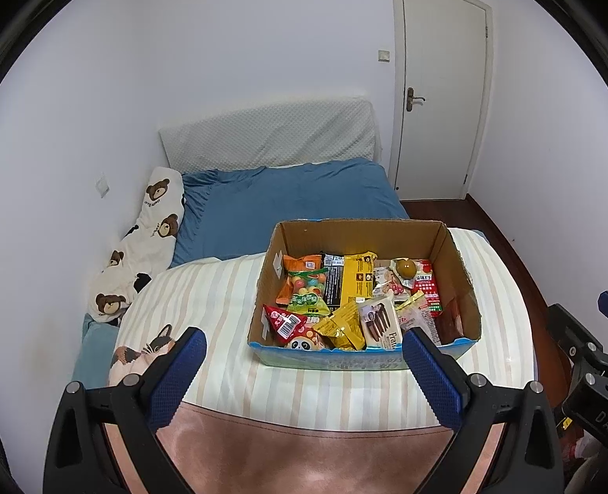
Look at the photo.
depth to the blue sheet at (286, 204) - 1261 millimeters.
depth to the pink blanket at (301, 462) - 231 millimeters.
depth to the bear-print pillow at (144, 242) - 954 millimeters.
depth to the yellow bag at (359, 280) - 385 millimeters.
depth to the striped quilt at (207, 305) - 408 millimeters.
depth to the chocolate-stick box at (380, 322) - 320 millimeters.
